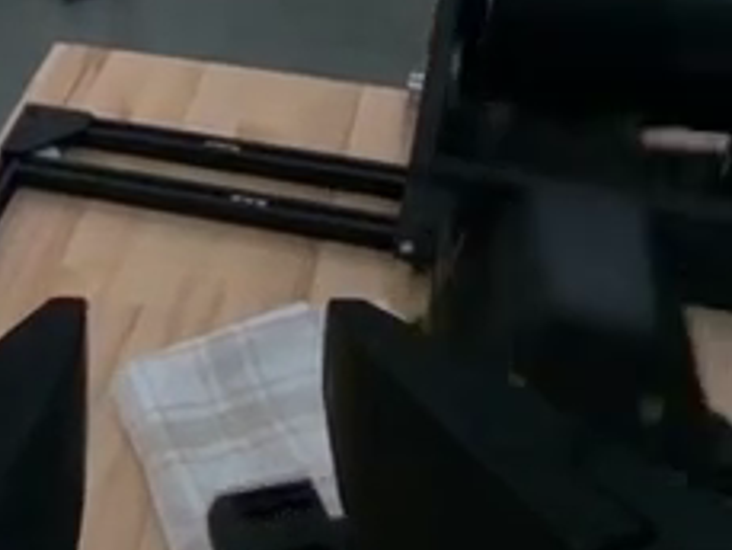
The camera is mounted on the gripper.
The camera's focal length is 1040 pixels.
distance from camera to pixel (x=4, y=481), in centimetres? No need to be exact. About 6 centimetres from the camera.
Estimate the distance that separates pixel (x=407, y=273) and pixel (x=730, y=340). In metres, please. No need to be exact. Close to 0.21 metres.
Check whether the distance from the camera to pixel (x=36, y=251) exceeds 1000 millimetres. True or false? False
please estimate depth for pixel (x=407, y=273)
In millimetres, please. 775 millimetres or so.
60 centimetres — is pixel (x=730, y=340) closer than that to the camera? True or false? False
